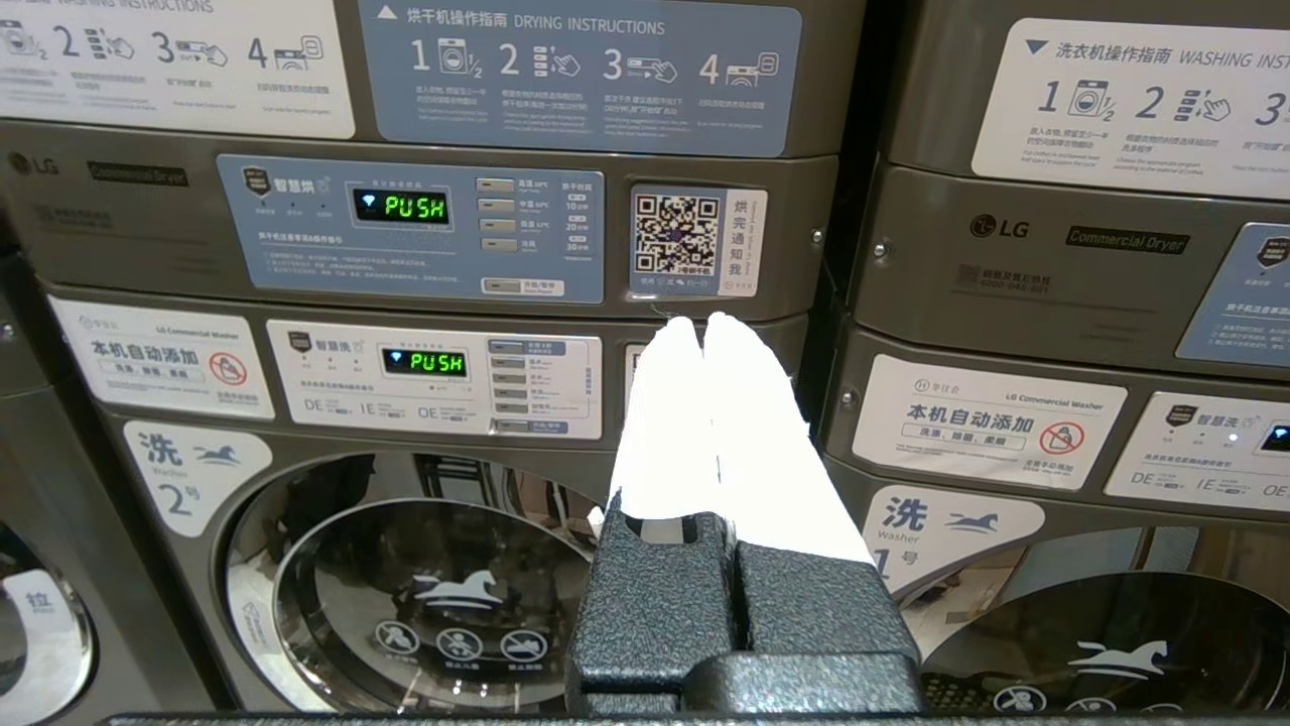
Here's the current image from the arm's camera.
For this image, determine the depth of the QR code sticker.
It's roughly 19.1 inches from the lens.

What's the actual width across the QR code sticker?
roughly 2.4 inches

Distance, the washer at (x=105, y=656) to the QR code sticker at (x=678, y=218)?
I'd say 35.8 inches.

